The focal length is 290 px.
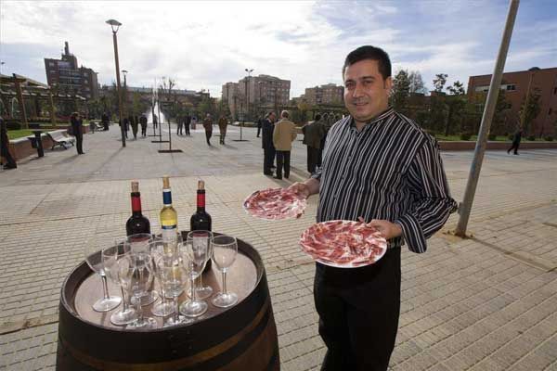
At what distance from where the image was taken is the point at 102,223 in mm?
5164

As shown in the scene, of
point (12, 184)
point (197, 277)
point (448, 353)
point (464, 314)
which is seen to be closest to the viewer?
point (197, 277)

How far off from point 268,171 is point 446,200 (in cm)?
828

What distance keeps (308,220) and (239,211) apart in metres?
1.44

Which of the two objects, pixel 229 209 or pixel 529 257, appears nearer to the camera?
pixel 529 257

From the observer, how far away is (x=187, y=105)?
200ft

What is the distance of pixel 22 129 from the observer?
73.6 feet

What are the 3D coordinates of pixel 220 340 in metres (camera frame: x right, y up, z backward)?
(-0.24, -0.63, -1.19)

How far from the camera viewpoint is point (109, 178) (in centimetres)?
869

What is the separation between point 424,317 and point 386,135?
89.0 inches

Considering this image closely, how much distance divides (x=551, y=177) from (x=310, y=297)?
13.7 metres

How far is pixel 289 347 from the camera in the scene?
2600 mm

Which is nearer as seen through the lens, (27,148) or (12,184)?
(12,184)

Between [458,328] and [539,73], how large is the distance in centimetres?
6369

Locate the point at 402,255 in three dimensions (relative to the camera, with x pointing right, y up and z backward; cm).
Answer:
(181, -102, -429)

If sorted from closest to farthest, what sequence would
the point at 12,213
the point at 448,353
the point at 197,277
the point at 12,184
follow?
the point at 197,277, the point at 448,353, the point at 12,213, the point at 12,184

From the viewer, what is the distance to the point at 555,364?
2.49 metres

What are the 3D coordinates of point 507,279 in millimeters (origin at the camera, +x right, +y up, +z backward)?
(2950, -1215, -3787)

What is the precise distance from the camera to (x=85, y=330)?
1.12 m

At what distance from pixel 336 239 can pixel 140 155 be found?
13.8m

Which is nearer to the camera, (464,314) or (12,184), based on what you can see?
(464,314)

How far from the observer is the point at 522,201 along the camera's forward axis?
774 cm

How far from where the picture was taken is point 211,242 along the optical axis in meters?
1.54
